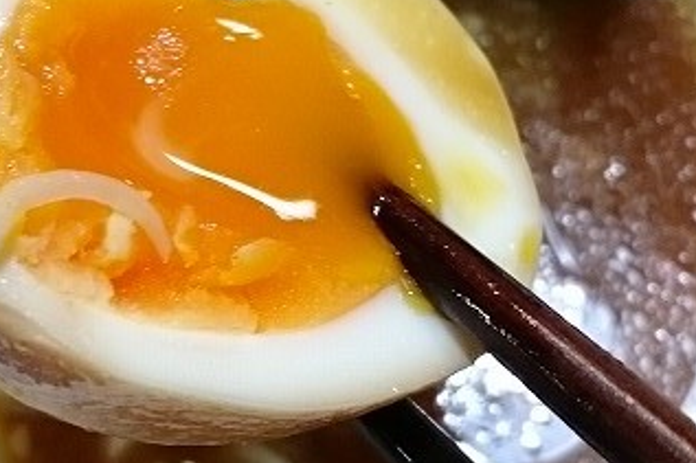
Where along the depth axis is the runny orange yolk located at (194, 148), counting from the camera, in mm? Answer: 196 mm
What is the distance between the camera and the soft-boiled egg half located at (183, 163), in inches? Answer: 7.7 in
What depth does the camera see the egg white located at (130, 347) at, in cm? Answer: 18.8 cm
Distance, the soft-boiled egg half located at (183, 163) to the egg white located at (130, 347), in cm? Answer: 1.7 cm
